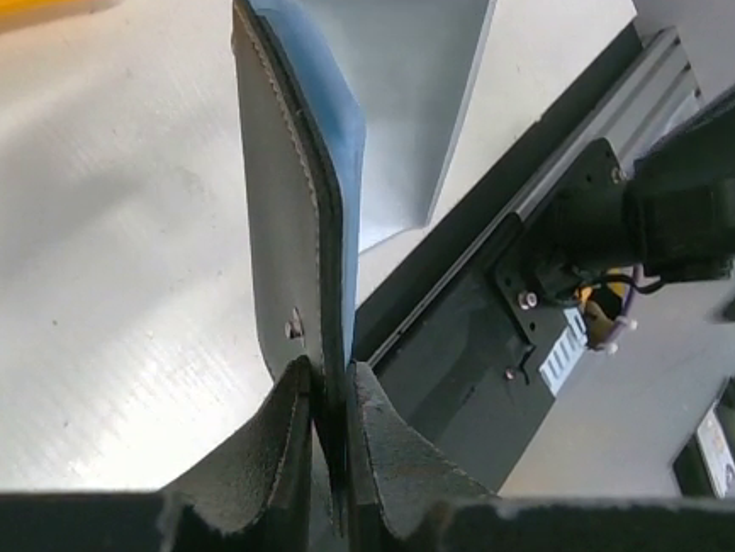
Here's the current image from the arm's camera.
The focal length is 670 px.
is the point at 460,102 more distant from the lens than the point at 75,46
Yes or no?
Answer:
no
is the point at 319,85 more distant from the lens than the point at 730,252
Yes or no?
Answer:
no
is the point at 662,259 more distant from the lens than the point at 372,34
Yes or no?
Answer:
yes
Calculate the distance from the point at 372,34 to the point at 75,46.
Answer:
19.5cm
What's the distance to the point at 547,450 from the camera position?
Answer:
49.2cm
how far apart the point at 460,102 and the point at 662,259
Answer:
29.3cm
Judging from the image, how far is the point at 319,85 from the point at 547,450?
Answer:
43.0cm
